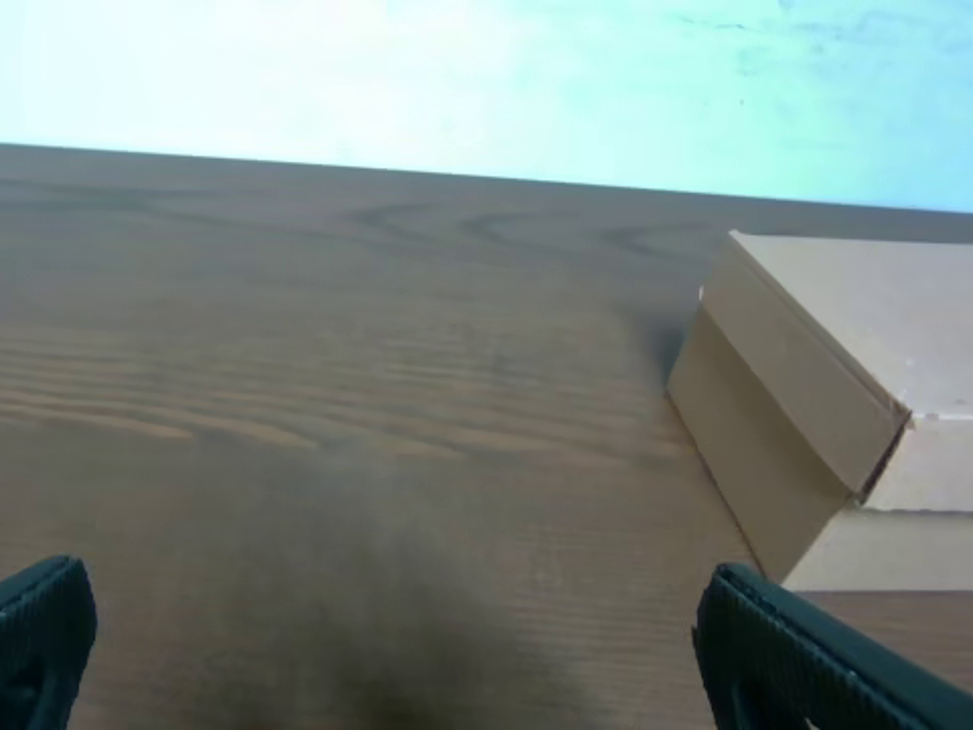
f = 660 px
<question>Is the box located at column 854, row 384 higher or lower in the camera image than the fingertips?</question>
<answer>higher</answer>
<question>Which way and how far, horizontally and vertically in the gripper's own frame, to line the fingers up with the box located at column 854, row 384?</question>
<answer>right: 16.2 centimeters, down: 3.4 centimeters</answer>
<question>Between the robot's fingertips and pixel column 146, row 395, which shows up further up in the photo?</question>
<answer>pixel column 146, row 395</answer>
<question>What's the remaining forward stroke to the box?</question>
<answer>13.2 centimeters</answer>
